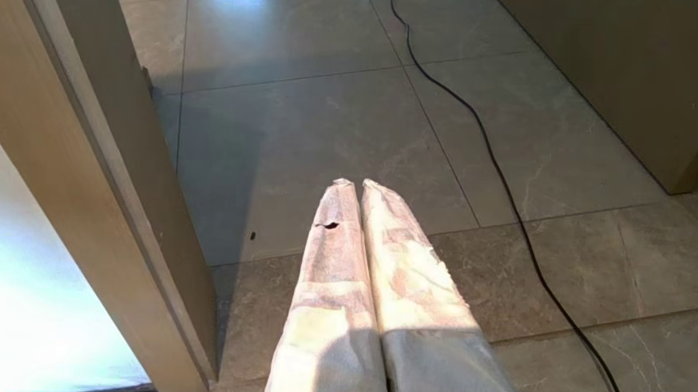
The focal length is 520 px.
What's the depth of the surface at (692, 173) in this frame? Report lengths in cm. Answer in a sentence. Answer: From where the picture was taken, the surface at (692, 173) is about 106.5 cm away.
Give me the direct distance from the surface at (616, 302) to the surface at (503, 211). Report lengths in cm. Answer in a sentence. Answer: Going straight from the surface at (616, 302) to the surface at (503, 211) covers 26.2 cm.
Depth reading at the surface at (561, 75)? Report lengths in cm. Answer in a sentence. Answer: The surface at (561, 75) is at a depth of 143.9 cm.
Give me the depth of the surface at (168, 119). Report lengths in cm. Answer in a sentence. Answer: From the lens, the surface at (168, 119) is about 130.4 cm away.
How far away does the surface at (616, 302) sit from the point where this was shot? Report lengths in cm. Answer in a sentence. Answer: The estimated depth of the surface at (616, 302) from the camera is 92.0 cm.
